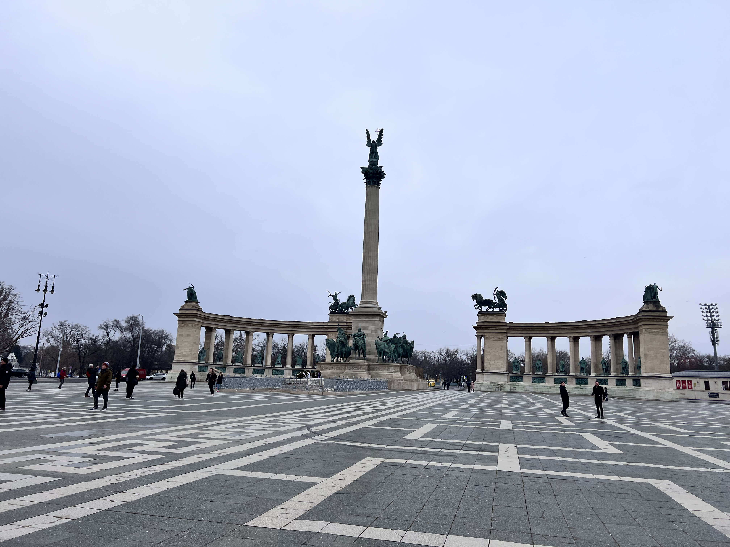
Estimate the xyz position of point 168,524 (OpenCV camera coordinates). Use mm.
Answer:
(-2370, 3031, 5762)

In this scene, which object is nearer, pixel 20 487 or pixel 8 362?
pixel 20 487

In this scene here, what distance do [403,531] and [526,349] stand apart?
245 feet

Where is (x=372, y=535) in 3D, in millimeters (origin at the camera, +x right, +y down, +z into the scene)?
(86, 3083, 5613)

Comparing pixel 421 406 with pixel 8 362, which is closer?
pixel 8 362

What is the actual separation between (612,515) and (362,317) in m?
47.0

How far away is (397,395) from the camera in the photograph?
4072 cm

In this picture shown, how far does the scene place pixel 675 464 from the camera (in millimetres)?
11297

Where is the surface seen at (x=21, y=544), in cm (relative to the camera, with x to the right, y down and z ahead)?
(-356, 282, 496)

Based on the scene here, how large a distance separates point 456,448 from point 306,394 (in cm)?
2425

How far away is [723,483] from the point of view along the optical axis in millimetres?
9297

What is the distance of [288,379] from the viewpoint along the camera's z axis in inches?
1531

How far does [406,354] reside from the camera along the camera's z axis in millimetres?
56125

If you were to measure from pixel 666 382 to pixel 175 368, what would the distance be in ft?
223

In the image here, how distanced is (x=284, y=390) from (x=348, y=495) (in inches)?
1273

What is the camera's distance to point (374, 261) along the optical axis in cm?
5538

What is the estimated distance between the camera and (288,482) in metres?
8.15

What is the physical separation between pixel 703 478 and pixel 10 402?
87.7 ft

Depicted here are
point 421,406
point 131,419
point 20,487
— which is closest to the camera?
point 20,487

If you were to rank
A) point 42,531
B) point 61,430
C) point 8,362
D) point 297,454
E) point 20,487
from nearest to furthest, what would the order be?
point 42,531 → point 20,487 → point 297,454 → point 61,430 → point 8,362

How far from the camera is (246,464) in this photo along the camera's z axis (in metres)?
9.49

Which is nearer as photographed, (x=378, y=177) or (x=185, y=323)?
(x=378, y=177)

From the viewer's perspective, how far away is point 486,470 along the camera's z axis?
385 inches
